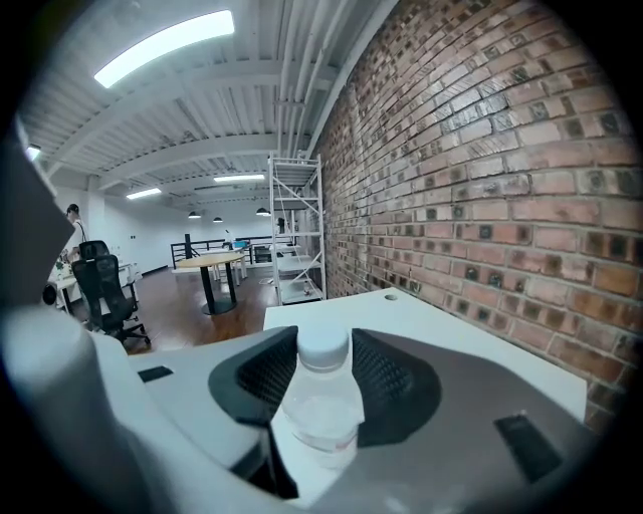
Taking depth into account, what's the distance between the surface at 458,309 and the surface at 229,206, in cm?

608.5cm

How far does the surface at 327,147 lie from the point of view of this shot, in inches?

59.1in

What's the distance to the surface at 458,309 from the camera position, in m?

0.390m

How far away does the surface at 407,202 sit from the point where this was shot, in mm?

593mm

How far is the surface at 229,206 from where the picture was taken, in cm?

474.5cm

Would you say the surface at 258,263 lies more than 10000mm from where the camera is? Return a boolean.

false

